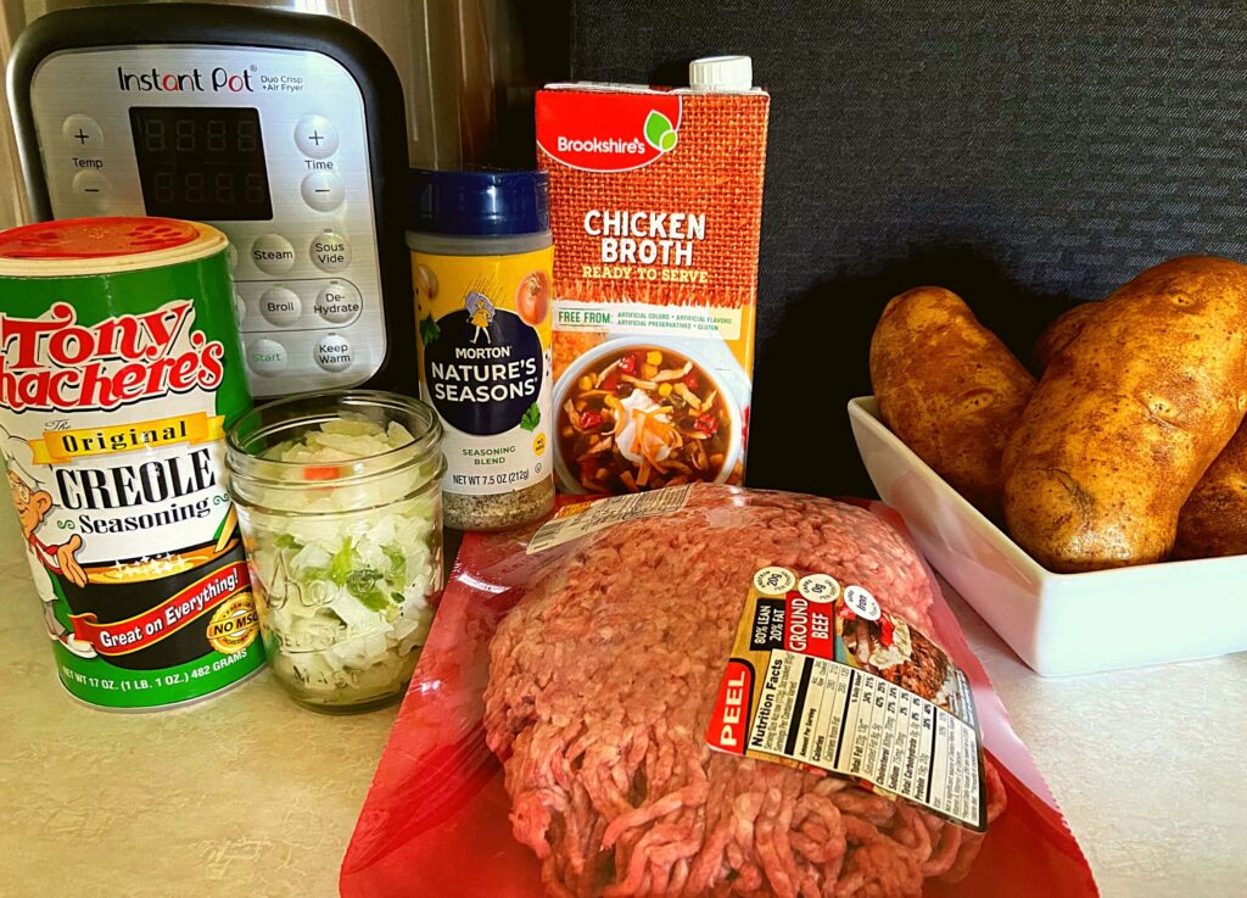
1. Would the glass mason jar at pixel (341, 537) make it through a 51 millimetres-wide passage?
no
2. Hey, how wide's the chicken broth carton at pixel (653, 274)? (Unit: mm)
around 82 millimetres
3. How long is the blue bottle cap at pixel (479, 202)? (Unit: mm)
around 51 millimetres
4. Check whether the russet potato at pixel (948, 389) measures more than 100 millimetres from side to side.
no
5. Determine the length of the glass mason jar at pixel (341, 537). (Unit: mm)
around 110 millimetres
